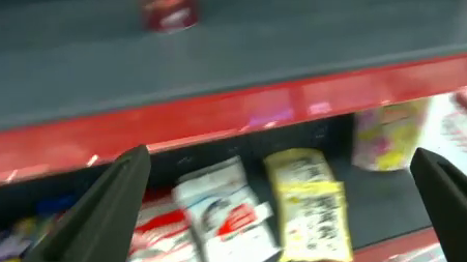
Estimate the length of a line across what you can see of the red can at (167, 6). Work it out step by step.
Actual span ≈ 6.2 cm
Edge pixels: (142, 6), (196, 6)
Span in pixels = 196 - 142 = 54 px
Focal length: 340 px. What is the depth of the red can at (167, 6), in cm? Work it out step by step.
Depth = focal length · actual span / span in pixels = 340 · 6.2 / 54 = 39.0 cm
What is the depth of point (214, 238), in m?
0.64
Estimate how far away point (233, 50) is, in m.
0.36
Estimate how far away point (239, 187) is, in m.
0.70
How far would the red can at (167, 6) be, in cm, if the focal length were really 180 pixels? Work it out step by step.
Depth = focal length · actual span / span in pixels = 180 · 6.2 / 54 = 20.7 cm
